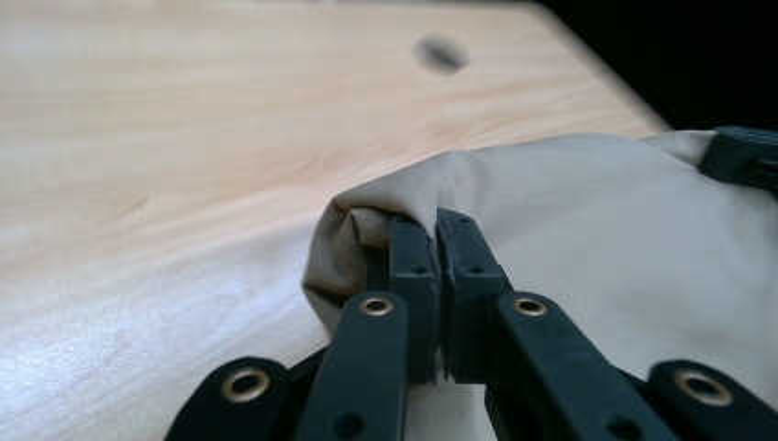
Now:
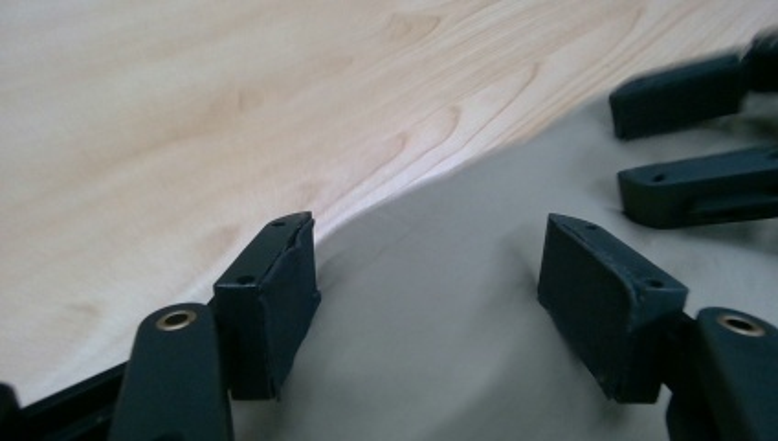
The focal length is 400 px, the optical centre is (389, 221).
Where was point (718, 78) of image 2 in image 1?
moved
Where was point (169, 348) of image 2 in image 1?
[373, 331]
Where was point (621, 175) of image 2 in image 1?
moved
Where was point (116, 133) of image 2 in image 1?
[237, 164]
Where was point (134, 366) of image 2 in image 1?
on the gripper
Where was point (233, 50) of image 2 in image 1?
[320, 117]
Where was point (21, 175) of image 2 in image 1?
[170, 183]
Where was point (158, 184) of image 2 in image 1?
[270, 212]
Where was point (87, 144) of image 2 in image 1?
[216, 168]
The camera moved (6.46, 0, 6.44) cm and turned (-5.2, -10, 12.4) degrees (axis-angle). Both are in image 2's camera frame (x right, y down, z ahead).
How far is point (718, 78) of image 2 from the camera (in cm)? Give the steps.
In image 1: it moved, so can't triangulate
Estimated depth ≈ 13.4 cm
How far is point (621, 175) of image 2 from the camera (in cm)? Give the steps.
In image 1: it moved, so can't triangulate
Estimated depth ≈ 12.9 cm
